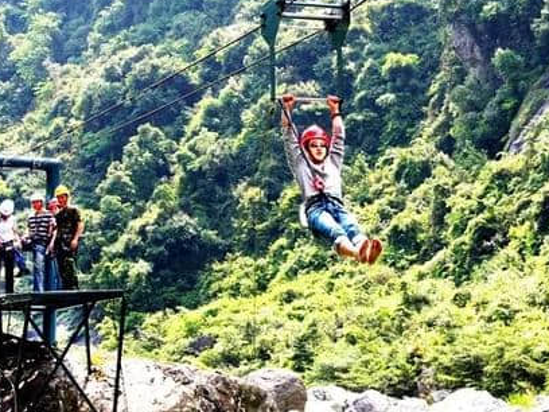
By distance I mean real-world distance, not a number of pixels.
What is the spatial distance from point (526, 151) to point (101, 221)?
22.1 m

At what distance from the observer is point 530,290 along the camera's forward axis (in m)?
37.1

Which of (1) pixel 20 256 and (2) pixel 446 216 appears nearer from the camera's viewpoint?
(1) pixel 20 256

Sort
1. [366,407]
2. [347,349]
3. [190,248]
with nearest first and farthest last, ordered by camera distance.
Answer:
[366,407]
[347,349]
[190,248]

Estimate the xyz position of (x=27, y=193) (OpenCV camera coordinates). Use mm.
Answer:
(-12460, -653, 64691)

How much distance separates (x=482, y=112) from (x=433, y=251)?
9.21 m

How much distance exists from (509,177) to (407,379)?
14900 millimetres

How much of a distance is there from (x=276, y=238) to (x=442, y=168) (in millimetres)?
9663

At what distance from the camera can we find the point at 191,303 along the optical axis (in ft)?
187

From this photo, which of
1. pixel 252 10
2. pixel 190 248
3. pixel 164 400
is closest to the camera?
pixel 164 400

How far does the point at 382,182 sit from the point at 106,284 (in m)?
13.1

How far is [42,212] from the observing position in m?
16.6

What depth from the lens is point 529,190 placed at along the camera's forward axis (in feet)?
149

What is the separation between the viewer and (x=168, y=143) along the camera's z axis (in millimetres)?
65329

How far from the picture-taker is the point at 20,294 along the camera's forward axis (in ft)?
50.2

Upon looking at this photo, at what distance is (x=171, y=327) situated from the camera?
51837mm

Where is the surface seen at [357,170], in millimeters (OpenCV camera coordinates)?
(3714, -1599, 58262)

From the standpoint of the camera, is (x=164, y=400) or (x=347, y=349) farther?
(x=347, y=349)

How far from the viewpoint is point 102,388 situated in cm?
1529

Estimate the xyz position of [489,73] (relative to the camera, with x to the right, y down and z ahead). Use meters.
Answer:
(9.41, -5.81, 57.29)

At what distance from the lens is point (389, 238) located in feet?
168

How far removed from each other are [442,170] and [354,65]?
12834 mm
